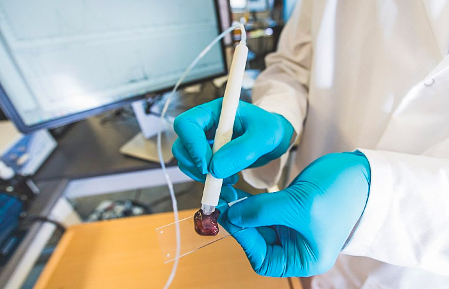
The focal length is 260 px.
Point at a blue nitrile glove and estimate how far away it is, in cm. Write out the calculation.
Position in the image: (301, 217)
Edge pixels: (243, 249), (369, 177)
Apparent size = √((369 − 243)² + (249 − 177)²) = 145 px
Actual size ≈ 12.5 cm
Distance from the camera = focal length × actual size / apparent size = 260 × 12.5 / 145 = 22.4 cm
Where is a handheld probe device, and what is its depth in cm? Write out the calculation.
Position in the image: (226, 123)
Edge pixels: (206, 213), (242, 40)
Apparent size = √((242 − 206)² + (213 − 40)²) = 177 px
Actual size ≈ 15.3 cm
Distance from the camera = focal length × actual size / apparent size = 260 × 15.3 / 177 = 22.5 cm
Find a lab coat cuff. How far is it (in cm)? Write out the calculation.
Position in the image: (372, 205)
Edge pixels: (359, 255), (383, 156)
Apparent size = √((383 − 359)² + (255 − 156)²) = 102 px
Actual size ≈ 8.6 cm
Distance from the camera = focal length × actual size / apparent size = 260 × 8.6 / 102 = 21.9 cm
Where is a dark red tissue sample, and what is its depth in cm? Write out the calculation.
Position in the image: (206, 223)
Edge pixels: (194, 223), (217, 222)
Apparent size = √((217 − 194)² + (223 − 222)²) = 23 px
Actual size ≈ 2.2 cm
Distance from the camera = focal length × actual size / apparent size = 260 × 2.2 / 23 = 24.9 cm
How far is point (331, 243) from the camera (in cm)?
22.0
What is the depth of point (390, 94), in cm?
26.0
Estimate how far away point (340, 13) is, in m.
0.300
